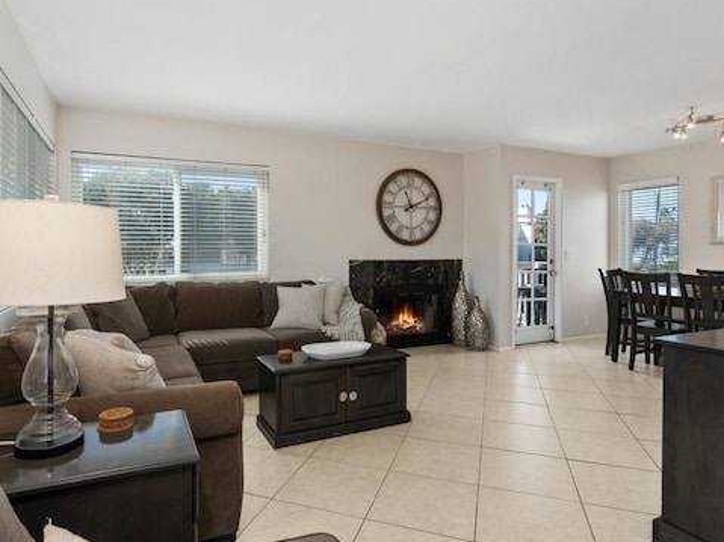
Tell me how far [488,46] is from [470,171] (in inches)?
122

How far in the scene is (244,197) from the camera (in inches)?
182

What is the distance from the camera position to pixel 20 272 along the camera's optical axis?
1091mm

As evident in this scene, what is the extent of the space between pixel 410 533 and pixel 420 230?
13.5ft

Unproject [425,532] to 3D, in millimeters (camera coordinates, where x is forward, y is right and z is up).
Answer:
(1939, 261, -1094)

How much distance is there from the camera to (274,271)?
15.5 ft

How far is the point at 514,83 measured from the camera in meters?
3.47

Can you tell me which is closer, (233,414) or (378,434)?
(233,414)

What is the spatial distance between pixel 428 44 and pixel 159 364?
8.52ft

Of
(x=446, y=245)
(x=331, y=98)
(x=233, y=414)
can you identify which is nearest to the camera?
(x=233, y=414)

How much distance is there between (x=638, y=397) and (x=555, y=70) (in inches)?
102

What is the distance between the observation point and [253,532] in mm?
1909

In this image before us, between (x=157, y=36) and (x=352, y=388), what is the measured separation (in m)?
2.47

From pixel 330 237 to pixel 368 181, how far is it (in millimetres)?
828

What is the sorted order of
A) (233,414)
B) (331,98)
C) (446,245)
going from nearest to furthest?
(233,414) → (331,98) → (446,245)

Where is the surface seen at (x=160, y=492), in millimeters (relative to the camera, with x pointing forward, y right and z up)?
(1259, -567, -624)

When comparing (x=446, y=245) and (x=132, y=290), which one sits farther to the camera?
(x=446, y=245)

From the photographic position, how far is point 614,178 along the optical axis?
6277 millimetres

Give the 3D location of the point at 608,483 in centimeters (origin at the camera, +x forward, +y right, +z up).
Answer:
(237, 123, -107)

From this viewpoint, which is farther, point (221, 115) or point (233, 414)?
point (221, 115)

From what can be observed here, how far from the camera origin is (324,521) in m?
1.99

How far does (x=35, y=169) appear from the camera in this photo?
3055 millimetres

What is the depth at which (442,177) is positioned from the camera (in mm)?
5798
